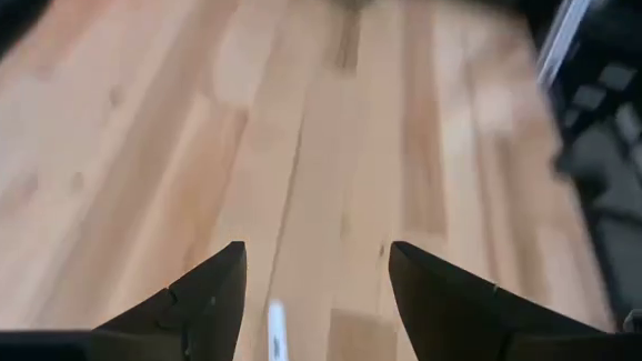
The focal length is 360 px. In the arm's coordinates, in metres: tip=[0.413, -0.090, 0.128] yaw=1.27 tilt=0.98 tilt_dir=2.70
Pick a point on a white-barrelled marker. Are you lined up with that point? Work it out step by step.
White-barrelled marker: pixel (278, 360)
Where the gripper would land if lowered vertically: (262, 352)
Error right in the image ~ 0.008 m
Error up in the image ~ -0.006 m
Image right, in the arm's axes = (cos(yaw), sin(yaw)) = (cos(1.27), sin(1.27)) = (0.296, 0.955)
Image up, in the arm's axes = (-sin(yaw), cos(yaw)) = (-0.955, 0.296)
Move = error right * image right + error up * image up = 0.008 * (0.296, 0.955) + (-0.006) * (-0.955, 0.296) = (0.008, 0.006) m
Target = tip + move = (0.413, -0.090) + (0.008, 0.006) = (0.421, -0.084) m
Length of the move = sqrt(0.008**2 + 0.006**2) = 0.010 m
Lined up (within 0.02 m)? 0.010 < 0.02, so yes
